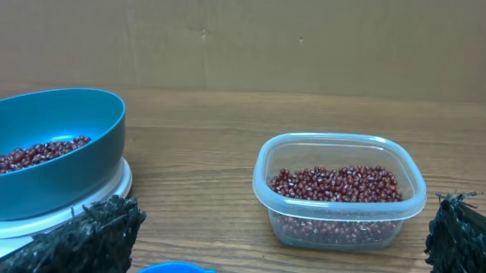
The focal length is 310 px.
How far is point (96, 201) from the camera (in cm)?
29.9
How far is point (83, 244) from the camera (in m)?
0.069
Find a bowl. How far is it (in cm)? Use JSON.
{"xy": [313, 224], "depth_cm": 26.3}
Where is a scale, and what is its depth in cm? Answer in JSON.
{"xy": [13, 232], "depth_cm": 26.0}
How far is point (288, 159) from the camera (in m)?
0.350
